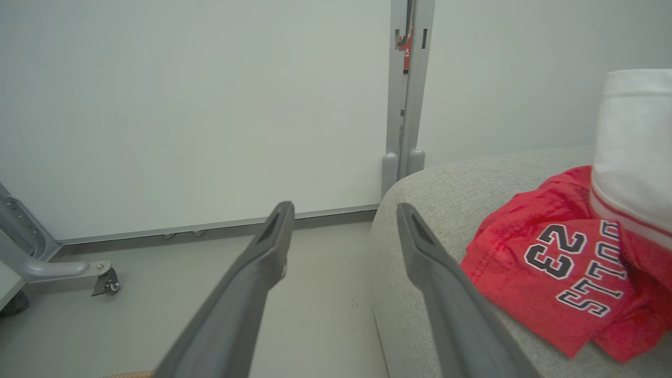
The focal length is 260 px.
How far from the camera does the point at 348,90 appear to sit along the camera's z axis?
1.792 feet

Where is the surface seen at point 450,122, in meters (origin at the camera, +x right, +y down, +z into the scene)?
(0.275, -0.156, 0.616)

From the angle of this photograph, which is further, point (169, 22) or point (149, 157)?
point (149, 157)

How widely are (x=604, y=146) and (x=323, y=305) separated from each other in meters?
0.54

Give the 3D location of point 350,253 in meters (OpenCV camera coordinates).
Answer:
(0.039, 0.173, 0.680)

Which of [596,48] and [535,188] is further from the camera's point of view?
[596,48]

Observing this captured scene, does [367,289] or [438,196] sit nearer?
[438,196]

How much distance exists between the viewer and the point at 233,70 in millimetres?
500

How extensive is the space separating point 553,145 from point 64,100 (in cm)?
114.4

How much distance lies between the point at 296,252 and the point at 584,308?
60.9 centimetres

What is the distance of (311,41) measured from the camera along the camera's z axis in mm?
488

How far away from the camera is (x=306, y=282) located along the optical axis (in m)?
0.62

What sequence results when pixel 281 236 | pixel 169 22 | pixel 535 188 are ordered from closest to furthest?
pixel 281 236, pixel 535 188, pixel 169 22

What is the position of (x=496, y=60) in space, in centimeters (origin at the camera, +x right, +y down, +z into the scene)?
(34.2, -27.2, 54.1)

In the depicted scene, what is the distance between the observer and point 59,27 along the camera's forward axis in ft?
1.39

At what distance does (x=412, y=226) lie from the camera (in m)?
0.09

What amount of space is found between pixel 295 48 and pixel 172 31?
220 millimetres

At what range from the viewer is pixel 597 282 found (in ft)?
0.49

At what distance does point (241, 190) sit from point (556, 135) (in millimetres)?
825

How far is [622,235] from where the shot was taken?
14.6 cm

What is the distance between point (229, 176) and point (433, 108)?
0.51m

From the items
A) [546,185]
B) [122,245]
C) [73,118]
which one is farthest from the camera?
[122,245]

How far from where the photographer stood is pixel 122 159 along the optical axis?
0.58 meters
